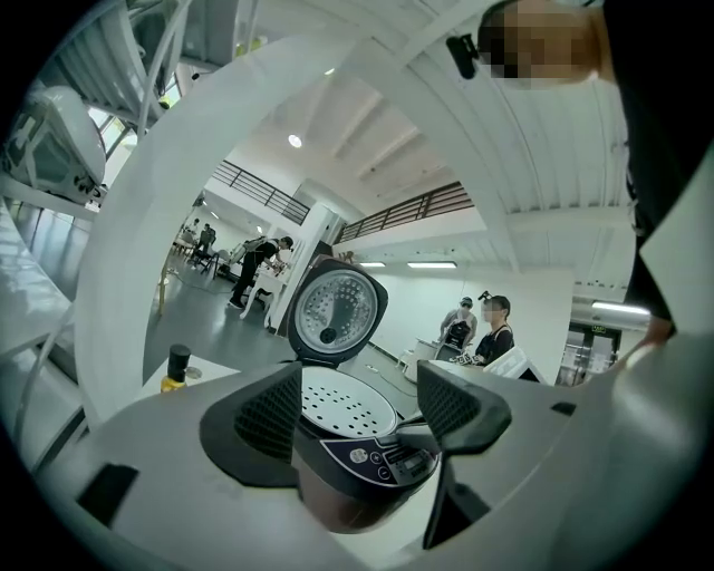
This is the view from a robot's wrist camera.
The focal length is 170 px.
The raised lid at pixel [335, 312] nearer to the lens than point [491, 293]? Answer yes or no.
Yes

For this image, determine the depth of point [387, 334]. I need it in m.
4.203 metres

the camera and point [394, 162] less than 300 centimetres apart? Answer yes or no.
No

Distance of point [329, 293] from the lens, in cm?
40.8 centimetres

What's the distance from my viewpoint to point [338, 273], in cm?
39.8 centimetres

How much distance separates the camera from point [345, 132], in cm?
486.0 centimetres

